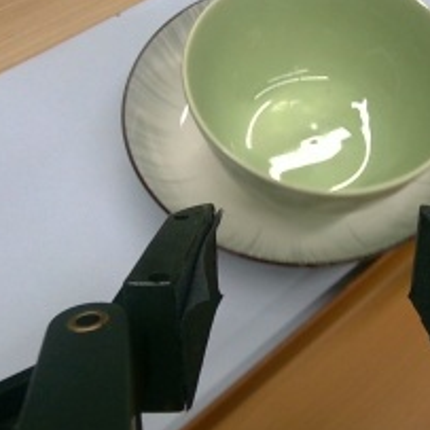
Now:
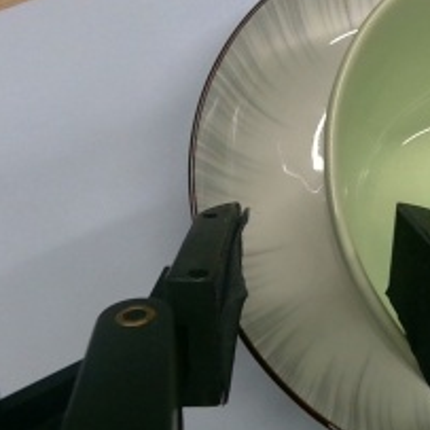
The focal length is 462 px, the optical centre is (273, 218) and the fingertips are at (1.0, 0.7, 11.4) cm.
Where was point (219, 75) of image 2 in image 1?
[133, 85]
